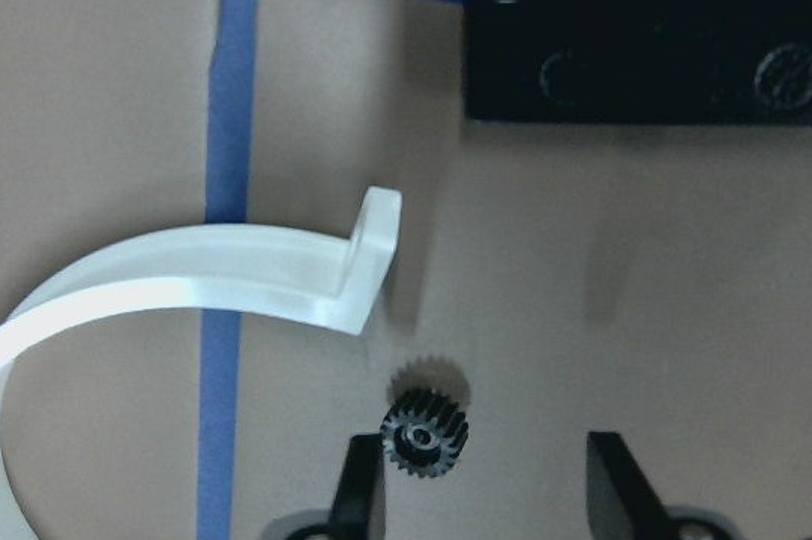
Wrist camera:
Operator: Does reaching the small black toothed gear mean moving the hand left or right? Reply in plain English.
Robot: Left.
